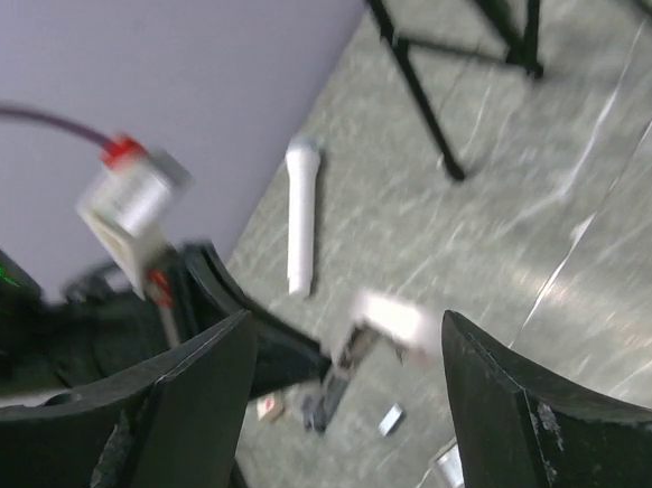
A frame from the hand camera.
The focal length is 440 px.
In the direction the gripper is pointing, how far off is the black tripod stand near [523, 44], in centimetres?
Approximately 31.4cm.

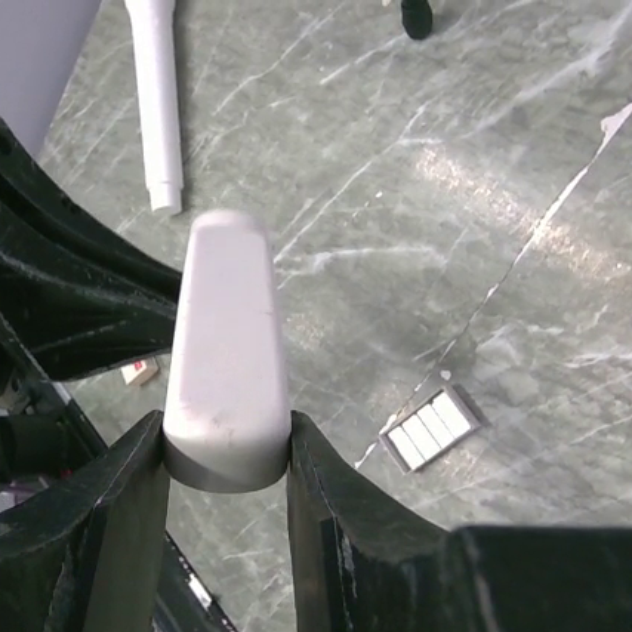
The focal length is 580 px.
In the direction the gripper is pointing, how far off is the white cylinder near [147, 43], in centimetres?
Approximately 43.3cm.

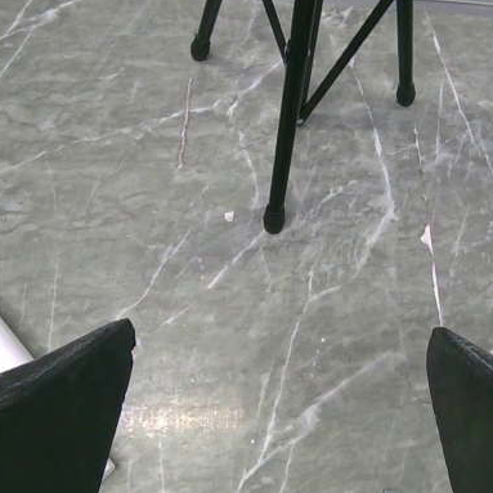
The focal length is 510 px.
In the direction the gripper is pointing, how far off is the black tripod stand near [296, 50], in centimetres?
Approximately 23.0cm.

